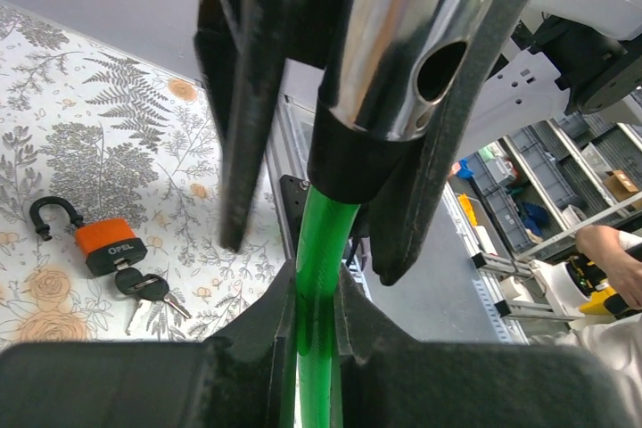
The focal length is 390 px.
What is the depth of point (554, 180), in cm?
363.2
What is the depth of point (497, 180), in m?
3.931
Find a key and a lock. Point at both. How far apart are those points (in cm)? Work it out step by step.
Key: pixel (144, 303), depth ≈ 33.6 cm
Lock: pixel (111, 247), depth ≈ 32.2 cm
Offset in the image plane ≈ 5.5 cm
Depth offset = 33.6 - 32.2 = 1.4 cm
Total distance = √(offset in the image plane² + depth offset²) = √(5.5² + 1.4²) = 5.7 cm
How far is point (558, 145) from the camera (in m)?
3.659
